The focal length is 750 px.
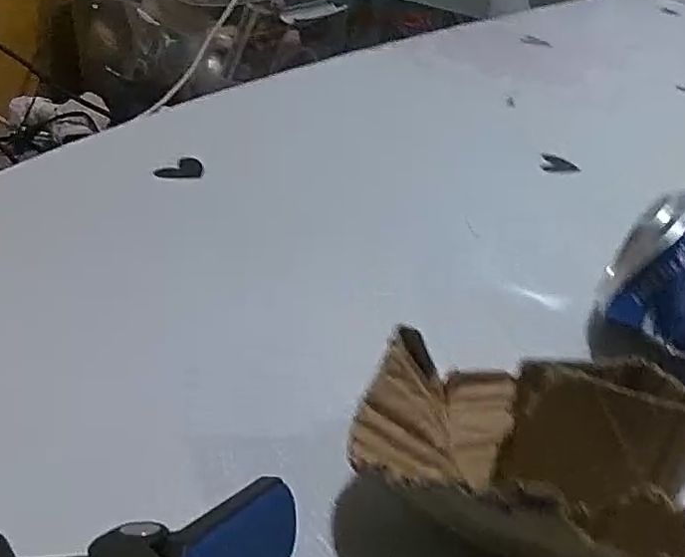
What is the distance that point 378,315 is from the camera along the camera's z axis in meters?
0.291

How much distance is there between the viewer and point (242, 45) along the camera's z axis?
2.589ft

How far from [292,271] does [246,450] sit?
10.3 cm

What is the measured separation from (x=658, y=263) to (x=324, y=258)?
142mm

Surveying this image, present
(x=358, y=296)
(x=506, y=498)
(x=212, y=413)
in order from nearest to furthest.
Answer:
(x=506, y=498)
(x=212, y=413)
(x=358, y=296)

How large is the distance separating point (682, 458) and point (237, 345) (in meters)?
0.162

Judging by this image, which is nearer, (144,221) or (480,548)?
(480,548)

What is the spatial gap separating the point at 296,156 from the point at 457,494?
28.5 cm

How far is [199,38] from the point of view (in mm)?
775

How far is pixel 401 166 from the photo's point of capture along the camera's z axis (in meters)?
0.404

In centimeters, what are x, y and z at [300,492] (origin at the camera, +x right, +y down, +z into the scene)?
(-1.4, 6.3, 21.8)

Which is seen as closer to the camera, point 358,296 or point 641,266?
point 641,266

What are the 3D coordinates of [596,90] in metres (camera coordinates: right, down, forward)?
(0.194, -0.151, 0.548)

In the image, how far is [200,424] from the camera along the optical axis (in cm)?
23.9

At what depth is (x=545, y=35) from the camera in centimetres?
67.1

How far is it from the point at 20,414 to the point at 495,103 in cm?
37.7

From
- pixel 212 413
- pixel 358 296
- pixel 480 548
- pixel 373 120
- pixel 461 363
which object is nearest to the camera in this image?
pixel 480 548

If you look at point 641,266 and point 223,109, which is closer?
point 641,266

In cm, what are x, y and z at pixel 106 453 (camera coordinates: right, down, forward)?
(-7.8, 5.4, 22.7)

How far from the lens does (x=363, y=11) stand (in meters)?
0.894

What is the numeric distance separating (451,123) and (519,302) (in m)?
0.195

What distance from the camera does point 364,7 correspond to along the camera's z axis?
35.16 inches

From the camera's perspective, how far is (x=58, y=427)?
0.771 feet
